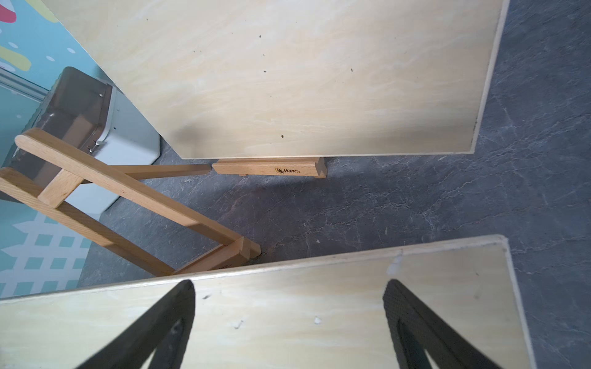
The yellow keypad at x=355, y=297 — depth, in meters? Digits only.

Not in view.

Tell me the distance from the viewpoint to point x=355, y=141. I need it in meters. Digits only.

0.228

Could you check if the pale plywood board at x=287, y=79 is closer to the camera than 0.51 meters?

Yes.

